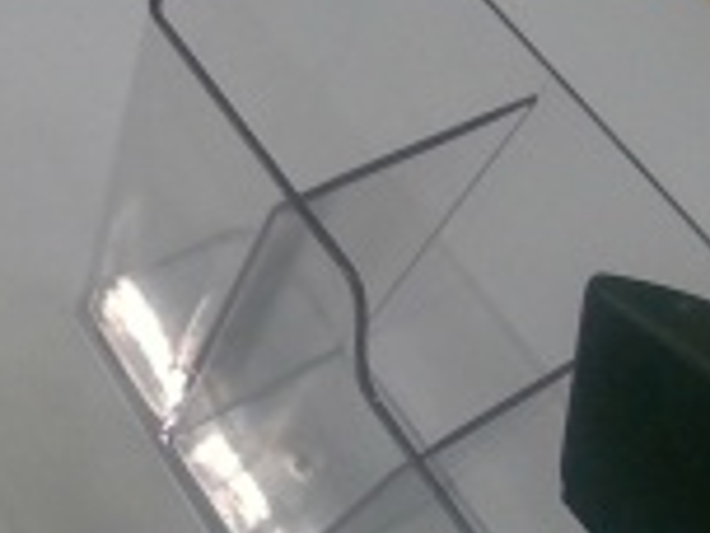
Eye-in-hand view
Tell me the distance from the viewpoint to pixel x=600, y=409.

Maybe 4.0 inches.

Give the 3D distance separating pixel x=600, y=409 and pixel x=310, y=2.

Just about 4.5 inches.

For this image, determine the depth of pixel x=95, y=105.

It's about 10.8 inches away.

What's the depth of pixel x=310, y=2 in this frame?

It's about 7.6 inches away.

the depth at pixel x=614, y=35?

Around 14.4 inches.

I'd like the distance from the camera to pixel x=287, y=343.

6.7 inches or so.

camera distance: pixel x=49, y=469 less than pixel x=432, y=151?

nope

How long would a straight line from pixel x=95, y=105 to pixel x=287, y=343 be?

Around 5.2 inches, point to point.

